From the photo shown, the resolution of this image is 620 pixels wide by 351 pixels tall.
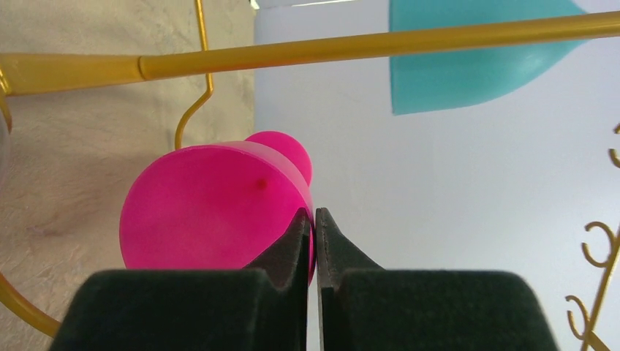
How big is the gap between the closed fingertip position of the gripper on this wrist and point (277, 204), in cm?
1.9

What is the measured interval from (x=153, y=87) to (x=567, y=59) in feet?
1.956

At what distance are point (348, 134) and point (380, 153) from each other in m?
0.061

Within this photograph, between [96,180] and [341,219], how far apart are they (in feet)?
1.243

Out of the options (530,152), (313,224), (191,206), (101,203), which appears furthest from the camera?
(530,152)

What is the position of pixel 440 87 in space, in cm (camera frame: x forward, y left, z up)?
(18.5, -7.3, 5.5)

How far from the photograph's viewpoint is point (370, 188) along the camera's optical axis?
1.684 ft

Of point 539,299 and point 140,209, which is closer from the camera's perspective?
point 140,209

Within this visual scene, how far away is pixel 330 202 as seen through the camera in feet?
1.701

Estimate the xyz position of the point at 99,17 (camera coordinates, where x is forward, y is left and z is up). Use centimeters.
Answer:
(18.6, 12.9, 9.7)

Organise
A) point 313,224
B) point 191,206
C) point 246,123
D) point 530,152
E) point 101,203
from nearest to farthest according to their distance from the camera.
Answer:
point 313,224 → point 191,206 → point 101,203 → point 246,123 → point 530,152

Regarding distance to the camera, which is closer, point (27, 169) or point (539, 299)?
point (27, 169)

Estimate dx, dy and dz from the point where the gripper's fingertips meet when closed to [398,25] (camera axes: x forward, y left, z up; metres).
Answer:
(0.020, -0.046, 0.098)

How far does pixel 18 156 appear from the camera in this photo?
13.8cm

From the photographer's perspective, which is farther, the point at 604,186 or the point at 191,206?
the point at 604,186

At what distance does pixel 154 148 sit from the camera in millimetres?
236

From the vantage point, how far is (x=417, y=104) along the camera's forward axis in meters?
0.201

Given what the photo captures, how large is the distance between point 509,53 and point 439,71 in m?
0.035

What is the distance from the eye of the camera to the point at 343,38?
5.68 inches

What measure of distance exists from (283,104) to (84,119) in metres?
0.387

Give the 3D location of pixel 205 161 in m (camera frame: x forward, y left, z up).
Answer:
(0.142, 0.050, 0.008)

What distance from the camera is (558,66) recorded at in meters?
0.499

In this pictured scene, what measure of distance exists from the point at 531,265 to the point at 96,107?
566 mm

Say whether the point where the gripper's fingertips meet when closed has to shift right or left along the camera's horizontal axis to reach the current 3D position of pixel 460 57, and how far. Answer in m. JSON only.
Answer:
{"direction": "right", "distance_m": 0.078}

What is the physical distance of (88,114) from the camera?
6.93 inches

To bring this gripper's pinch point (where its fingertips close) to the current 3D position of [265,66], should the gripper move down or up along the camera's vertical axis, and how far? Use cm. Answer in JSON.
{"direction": "up", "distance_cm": 6.9}

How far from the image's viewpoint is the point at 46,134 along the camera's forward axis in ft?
0.497
